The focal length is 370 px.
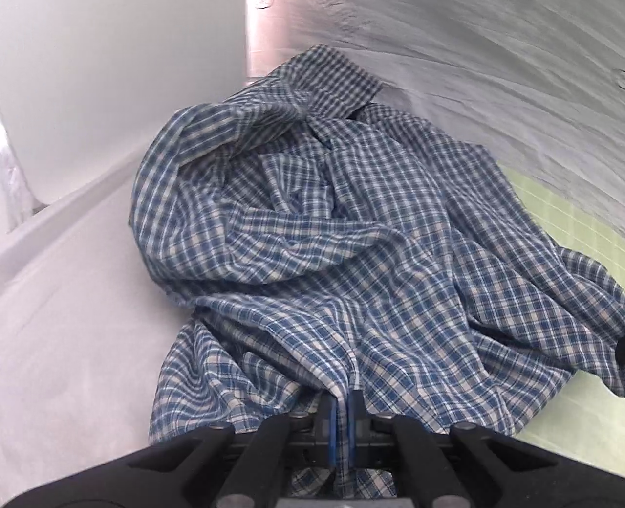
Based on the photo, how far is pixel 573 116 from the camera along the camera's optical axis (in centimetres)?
38.6

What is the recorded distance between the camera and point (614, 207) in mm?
389

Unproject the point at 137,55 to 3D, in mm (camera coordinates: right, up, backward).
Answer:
(-221, 259, -372)

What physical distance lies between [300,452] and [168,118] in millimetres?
487

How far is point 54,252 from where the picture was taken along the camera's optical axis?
286 millimetres

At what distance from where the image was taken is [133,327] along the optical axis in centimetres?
23.4

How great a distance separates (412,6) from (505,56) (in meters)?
0.147

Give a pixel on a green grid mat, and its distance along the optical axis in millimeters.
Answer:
(604,421), 188 millimeters

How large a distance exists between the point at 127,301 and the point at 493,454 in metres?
0.259

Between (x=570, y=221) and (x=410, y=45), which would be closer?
(x=570, y=221)

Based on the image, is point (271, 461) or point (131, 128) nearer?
point (271, 461)

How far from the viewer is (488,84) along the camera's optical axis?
0.435 meters

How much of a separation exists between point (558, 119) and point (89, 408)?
1.992ft

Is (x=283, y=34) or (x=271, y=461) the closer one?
(x=271, y=461)

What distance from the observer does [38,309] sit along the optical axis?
240 millimetres

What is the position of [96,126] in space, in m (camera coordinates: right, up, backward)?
(-0.263, 0.165, -0.369)

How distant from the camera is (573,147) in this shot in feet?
1.325

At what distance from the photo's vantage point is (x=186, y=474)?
0.205ft
